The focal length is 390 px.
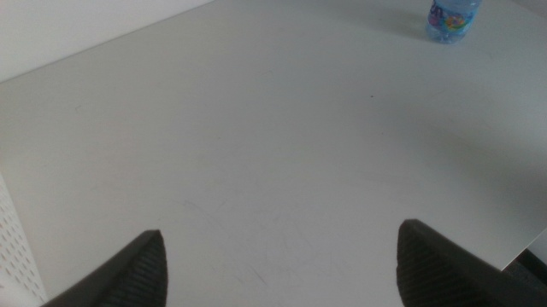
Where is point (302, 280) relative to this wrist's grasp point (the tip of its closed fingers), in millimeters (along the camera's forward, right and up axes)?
(251, 23, -91)

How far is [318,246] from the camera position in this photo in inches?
15.49

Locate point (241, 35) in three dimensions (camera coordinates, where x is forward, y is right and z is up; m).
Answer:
(0.641, -0.053, 0.196)

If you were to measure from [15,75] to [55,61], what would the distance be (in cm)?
5.9

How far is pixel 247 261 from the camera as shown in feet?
1.26

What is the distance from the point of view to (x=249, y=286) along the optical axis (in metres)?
0.37

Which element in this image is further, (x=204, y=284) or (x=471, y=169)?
(x=471, y=169)

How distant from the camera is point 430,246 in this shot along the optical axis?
9.7cm

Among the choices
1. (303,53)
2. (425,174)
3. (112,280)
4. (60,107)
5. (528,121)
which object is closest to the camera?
(112,280)

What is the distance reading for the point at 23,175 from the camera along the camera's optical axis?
470mm

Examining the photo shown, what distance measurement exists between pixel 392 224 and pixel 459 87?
248 millimetres

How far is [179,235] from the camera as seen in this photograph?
15.96 inches

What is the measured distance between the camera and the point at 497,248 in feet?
1.28

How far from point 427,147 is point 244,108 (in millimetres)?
241

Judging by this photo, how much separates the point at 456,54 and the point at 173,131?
42.8 centimetres

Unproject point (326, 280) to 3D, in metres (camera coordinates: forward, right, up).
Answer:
(0.371, 0.050, -0.121)

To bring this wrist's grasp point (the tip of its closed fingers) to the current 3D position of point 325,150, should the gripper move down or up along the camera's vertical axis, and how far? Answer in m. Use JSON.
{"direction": "up", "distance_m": 0.035}

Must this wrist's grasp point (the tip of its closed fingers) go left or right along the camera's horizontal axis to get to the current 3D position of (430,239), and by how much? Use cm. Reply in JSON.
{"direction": "right", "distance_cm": 3.6}

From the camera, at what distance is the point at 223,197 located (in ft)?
1.43

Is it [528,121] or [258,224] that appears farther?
[528,121]

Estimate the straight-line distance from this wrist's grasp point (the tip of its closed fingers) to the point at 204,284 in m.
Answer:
0.28

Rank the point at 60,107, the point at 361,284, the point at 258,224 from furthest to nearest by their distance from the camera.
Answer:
the point at 60,107 → the point at 258,224 → the point at 361,284

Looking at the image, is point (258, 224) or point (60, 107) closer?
point (258, 224)

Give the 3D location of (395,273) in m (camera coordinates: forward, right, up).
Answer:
(0.374, 0.117, -0.116)

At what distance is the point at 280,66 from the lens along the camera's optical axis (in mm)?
587

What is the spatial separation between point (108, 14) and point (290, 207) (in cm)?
43.1

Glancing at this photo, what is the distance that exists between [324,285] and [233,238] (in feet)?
0.34
